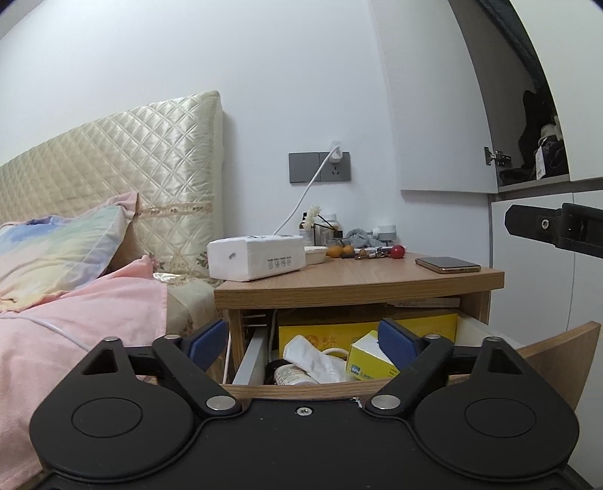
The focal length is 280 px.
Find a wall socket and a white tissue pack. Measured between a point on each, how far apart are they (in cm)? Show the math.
Wall socket: at (335, 166), depth ≈ 74.8 cm
White tissue pack: at (256, 258), depth ≈ 36.6 cm
Difference in the image plane ≈ 28.6 cm
Depth difference = 74.8 - 36.6 = 38.2 cm
Distance = √(difference in the image plane² + depth difference²) = √(28.6² + 38.2²) = 47.7 cm
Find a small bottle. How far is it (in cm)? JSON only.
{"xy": [290, 375], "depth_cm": 29.8}
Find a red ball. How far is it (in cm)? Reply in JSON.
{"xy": [398, 251], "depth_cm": 56.4}
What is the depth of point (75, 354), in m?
0.18
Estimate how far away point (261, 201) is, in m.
0.75
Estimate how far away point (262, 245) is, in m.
0.38
